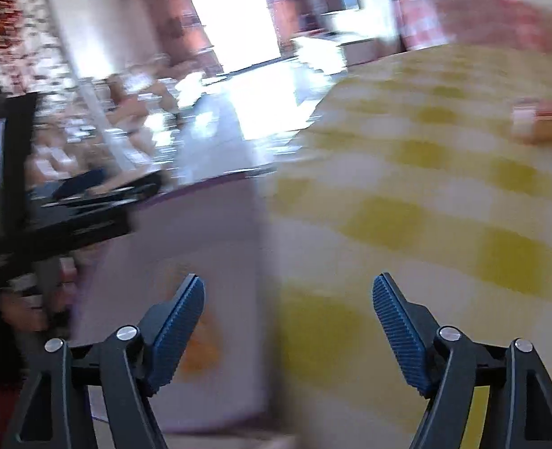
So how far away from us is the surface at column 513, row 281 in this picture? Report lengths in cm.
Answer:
From the lens, the surface at column 513, row 281 is about 14.4 cm away.
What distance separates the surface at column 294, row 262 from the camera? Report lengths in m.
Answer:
Relative to the camera, the surface at column 294, row 262 sits at a depth of 0.226 m.
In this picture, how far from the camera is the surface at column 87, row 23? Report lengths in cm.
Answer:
Seen from the camera, the surface at column 87, row 23 lies at a depth of 242.7 cm.
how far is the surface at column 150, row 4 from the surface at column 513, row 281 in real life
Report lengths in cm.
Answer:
Going straight from the surface at column 513, row 281 to the surface at column 150, row 4 covers 576.1 cm.
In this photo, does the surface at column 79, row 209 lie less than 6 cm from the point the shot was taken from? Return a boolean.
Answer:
false
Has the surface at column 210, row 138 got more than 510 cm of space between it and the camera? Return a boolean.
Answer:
false
